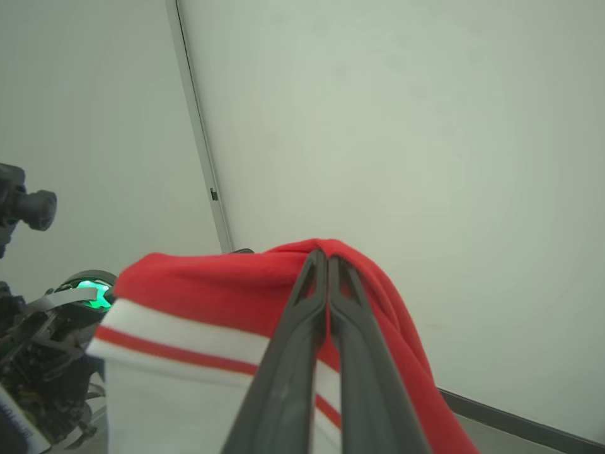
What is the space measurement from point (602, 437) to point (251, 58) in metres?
1.018

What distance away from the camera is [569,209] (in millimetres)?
393

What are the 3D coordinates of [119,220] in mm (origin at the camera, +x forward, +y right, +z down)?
(735, -403, -13)

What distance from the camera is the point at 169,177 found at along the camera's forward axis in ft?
2.727

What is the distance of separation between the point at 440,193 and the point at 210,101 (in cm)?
65.4

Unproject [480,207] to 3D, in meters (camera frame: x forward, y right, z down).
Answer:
(0.478, 0.293, -0.033)

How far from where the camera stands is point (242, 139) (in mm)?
833

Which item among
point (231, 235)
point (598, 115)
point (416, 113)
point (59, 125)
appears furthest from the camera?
point (231, 235)

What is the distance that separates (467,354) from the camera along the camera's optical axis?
1.848 ft

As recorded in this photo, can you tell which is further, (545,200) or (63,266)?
(63,266)

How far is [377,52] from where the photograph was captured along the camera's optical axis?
53.7 centimetres

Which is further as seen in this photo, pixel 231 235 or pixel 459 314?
pixel 231 235

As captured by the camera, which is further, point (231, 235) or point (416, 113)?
point (231, 235)

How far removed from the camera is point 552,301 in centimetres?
43.6

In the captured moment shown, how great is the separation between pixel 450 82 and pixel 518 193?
0.660ft

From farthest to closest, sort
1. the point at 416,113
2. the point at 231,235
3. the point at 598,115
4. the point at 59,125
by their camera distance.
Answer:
the point at 231,235
the point at 59,125
the point at 416,113
the point at 598,115

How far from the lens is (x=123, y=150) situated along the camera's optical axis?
29.22 inches

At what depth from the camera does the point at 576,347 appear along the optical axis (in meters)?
0.424

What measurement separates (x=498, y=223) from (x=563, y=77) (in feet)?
0.705

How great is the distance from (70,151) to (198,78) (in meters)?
0.372

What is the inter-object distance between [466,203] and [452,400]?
43.6cm

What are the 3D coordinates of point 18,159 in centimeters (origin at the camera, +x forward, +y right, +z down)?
(60.2, -50.5, -11.9)

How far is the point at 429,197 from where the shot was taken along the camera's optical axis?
53.6 cm
